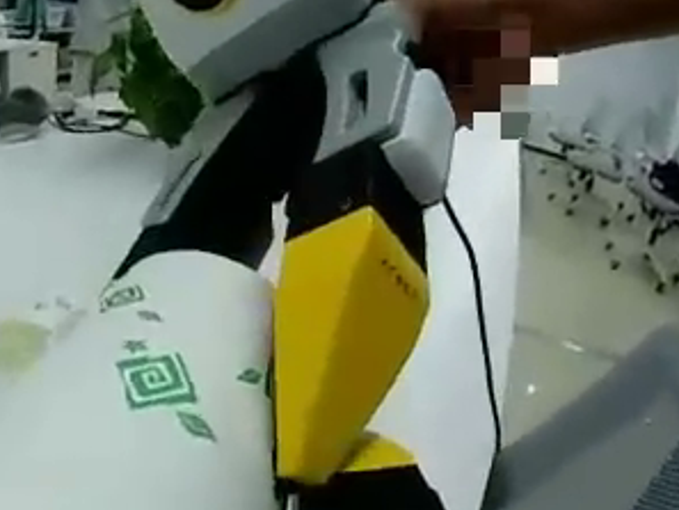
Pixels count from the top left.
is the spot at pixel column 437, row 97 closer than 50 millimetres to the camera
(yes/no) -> No
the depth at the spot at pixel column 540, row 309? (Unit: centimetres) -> 228.3
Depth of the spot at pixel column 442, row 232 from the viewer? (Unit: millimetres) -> 779
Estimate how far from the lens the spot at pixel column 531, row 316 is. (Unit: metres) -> 2.208
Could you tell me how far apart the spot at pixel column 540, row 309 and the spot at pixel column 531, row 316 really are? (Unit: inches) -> 4.5
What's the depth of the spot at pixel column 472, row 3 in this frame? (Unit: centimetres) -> 18.7
